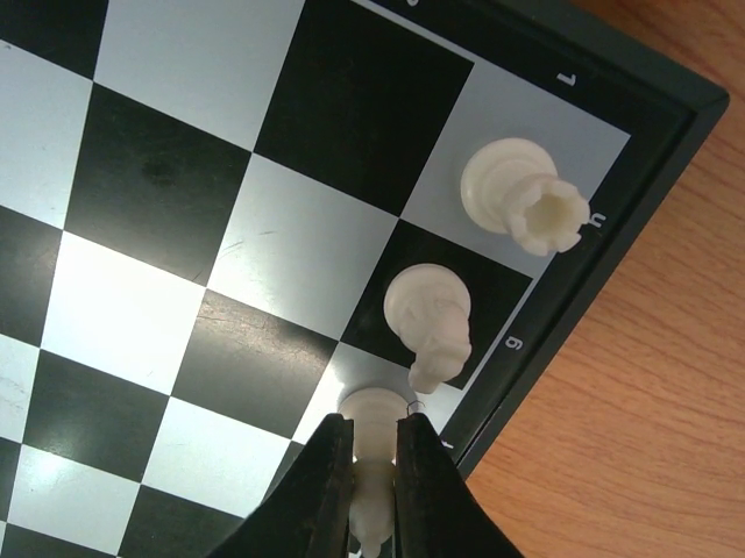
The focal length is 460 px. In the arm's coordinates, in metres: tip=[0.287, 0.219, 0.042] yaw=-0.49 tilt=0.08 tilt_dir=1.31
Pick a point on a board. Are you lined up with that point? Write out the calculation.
Board: pixel (226, 171)
Spot straight below the gripper: (378, 439)
Error right in the image ≈ -0.031 m
Error up in the image ≈ 0.052 m
Image right, in the arm's axes = (cos(yaw), sin(yaw)) = (cos(-0.49), sin(-0.49)) = (0.882, -0.471)
Image up, in the arm's axes = (-sin(yaw), cos(yaw)) = (0.471, 0.882)
Move = error right · image right + error up · image up = -0.031 · (0.882, -0.471) + 0.052 · (0.471, 0.882) = (-0.003, 0.060) m
Goal = tip + move = (0.287, 0.219) + (-0.003, 0.060) = (0.284, 0.279) m
Length of the move = √((-0.003)² + 0.060²) = 0.060 m
Lined up (within 0.02 m)? 0.060 ≥ 0.02, so no
